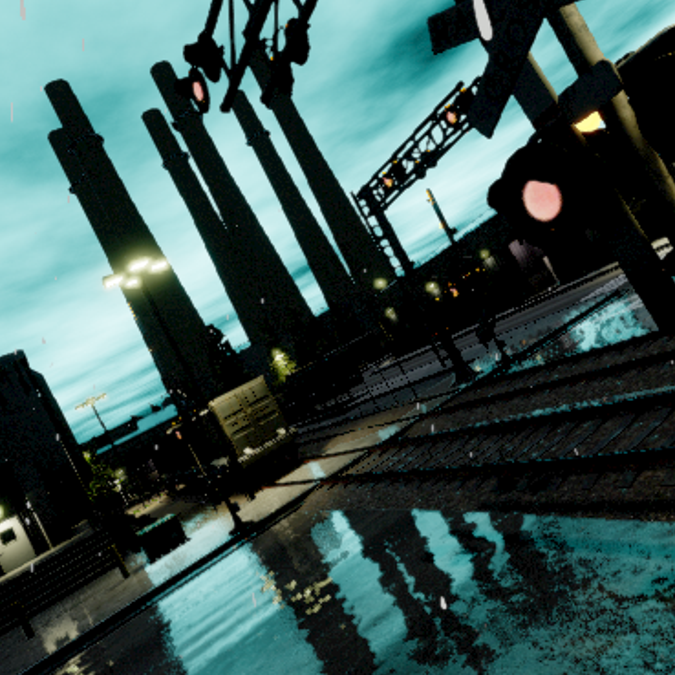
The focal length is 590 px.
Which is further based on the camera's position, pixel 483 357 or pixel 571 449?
pixel 483 357

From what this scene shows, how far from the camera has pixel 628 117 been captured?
11.6ft

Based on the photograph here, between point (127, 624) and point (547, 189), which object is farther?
point (127, 624)

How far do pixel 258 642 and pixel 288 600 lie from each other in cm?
122

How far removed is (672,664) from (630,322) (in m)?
16.3

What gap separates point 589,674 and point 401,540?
5711 millimetres

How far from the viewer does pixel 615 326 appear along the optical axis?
1964 cm

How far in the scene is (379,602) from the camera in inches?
336

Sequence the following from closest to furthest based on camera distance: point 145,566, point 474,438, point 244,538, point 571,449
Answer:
1. point 571,449
2. point 474,438
3. point 244,538
4. point 145,566

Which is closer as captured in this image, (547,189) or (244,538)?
(547,189)

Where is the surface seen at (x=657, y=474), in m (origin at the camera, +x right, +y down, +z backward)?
(4.19, 1.79, -7.49)

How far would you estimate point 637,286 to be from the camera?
395 cm

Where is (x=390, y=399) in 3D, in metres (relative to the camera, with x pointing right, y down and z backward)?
(3.28, 3.79, -35.34)

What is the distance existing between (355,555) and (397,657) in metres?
4.26

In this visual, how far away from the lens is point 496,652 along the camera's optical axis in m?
5.95

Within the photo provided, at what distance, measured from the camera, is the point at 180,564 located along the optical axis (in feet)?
57.8

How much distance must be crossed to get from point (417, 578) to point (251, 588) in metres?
5.24

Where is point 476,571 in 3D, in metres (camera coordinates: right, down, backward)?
(1.89, 3.17, -7.87)

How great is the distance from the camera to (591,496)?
8040 mm

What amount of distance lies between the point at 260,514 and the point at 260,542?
2393 mm

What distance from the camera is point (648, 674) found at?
15.2 ft

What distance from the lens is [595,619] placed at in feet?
18.4

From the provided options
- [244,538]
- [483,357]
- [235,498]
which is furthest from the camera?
[483,357]
